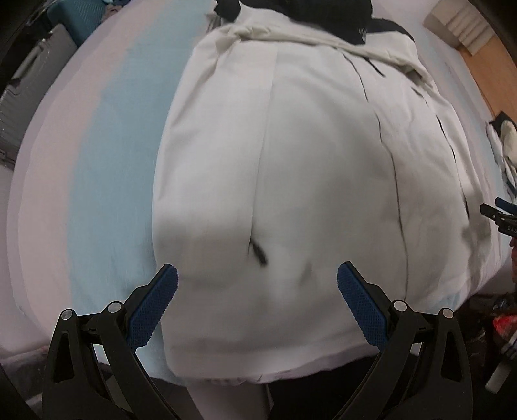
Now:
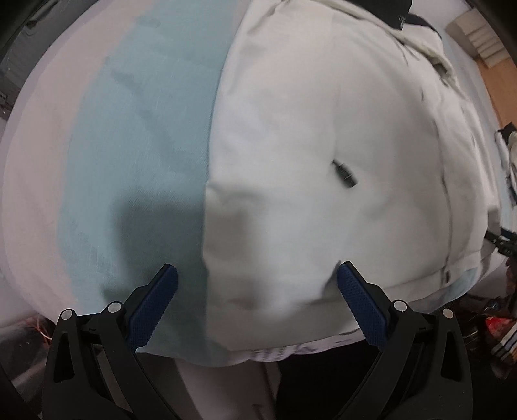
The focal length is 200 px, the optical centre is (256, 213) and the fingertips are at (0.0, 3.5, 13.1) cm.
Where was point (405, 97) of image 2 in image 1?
[351, 135]
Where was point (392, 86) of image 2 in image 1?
[336, 125]
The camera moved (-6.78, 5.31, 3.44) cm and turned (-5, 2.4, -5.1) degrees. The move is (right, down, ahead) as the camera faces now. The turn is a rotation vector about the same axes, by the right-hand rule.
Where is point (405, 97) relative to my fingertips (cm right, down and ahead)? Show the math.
Same point in image 1: (351, 135)
Lens distortion: too large to triangulate
Depth by eye ≈ 15.0 cm
Right of the camera ≈ 17.1 cm
Down from the camera ≈ -13.2 cm
Offset = (right, down, depth) − fingertips = (17.1, -13.2, 15.0) − (0.0, 3.5, 13.1) = (17.1, -16.7, 1.9) cm
Would the fingertips close on that exact spot? no
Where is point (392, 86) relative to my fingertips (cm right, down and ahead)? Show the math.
Same point in image 1: (336, 125)
Lens distortion: too large to triangulate
Depth by eye ≈ 14.9 cm
Right of the camera ≈ 15.2 cm
Down from the camera ≈ -14.1 cm
Offset = (right, down, depth) − fingertips = (15.2, -14.1, 14.9) − (0.0, 3.5, 13.1) = (15.2, -17.6, 1.8) cm
Would the fingertips close on that exact spot? no
